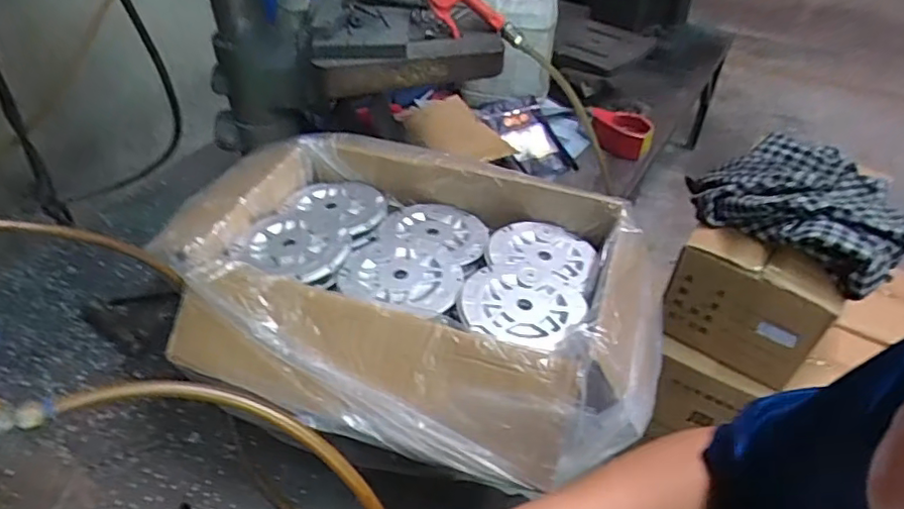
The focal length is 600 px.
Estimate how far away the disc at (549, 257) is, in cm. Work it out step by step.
Opposite edges: (490, 236), (596, 268)
Physical size: about 13.3 cm
Size in the image = sqrt((596 - 490)^2 + (268 - 236)^2) = 111 px
Depth = focal length * physical size / size in the image = 600 * 13.3 / 111 = 71.9 cm
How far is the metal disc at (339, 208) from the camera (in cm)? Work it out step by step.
Opposite edges: (288, 198), (386, 215)
Physical size: about 13.2 cm
Size in the image = sqrt((386 - 288)^2 + (215 - 198)^2) = 99 px
Depth = focal length * physical size / size in the image = 600 * 13.2 / 99 = 80.0 cm
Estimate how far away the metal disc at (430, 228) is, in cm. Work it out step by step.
Opposite edges: (385, 219), (484, 253)
Physical size: about 13.3 cm
Size in the image = sqrt((484 - 385)^2 + (253 - 219)^2) = 105 px
Depth = focal length * physical size / size in the image = 600 * 13.3 / 105 = 76.0 cm
